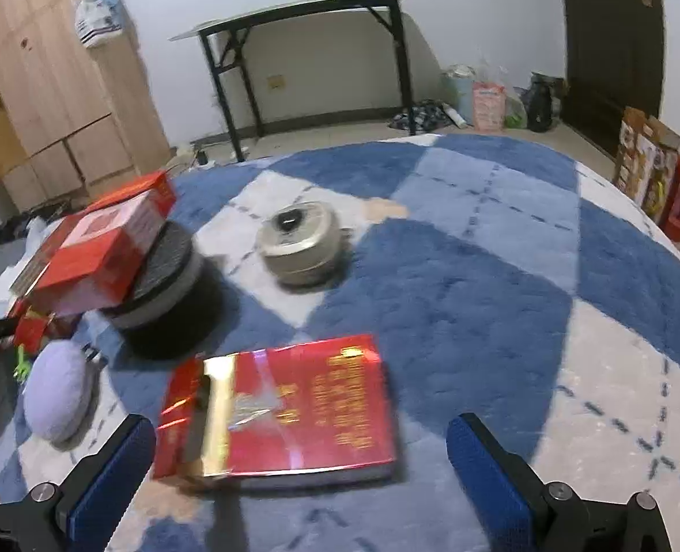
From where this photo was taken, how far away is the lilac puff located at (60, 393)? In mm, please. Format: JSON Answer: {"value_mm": 163}
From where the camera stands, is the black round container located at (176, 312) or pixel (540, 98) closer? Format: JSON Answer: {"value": "black round container located at (176, 312)"}
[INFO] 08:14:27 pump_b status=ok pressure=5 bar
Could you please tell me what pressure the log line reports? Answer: 5 bar
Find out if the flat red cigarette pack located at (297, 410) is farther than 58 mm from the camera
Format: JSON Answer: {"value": true}
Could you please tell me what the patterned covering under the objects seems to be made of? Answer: It seems to be made of quilted fabric.
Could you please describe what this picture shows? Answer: A gripper reaches over a blue and white patterned cloth holding red boxes, a black round object, a silvery round object and a lilac oval item, with a table and cabinet in the room behind.
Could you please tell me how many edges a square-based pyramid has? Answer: Eight edges
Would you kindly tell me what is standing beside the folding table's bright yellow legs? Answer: The table's legs are actually black rather than yellow, and some bags and other items are on the floor near them.
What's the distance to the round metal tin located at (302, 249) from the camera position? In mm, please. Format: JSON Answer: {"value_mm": 209}
